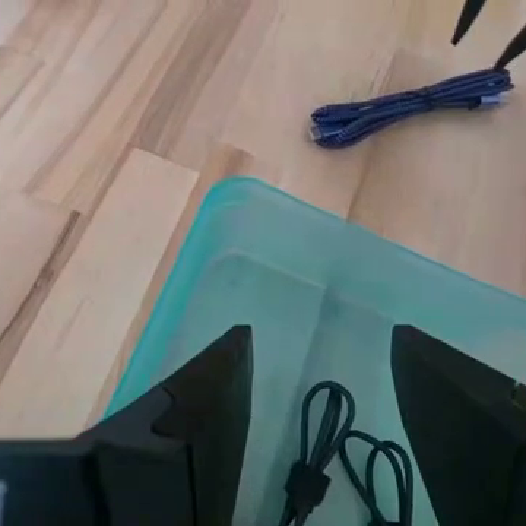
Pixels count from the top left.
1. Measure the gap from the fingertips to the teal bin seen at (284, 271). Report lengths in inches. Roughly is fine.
6 inches
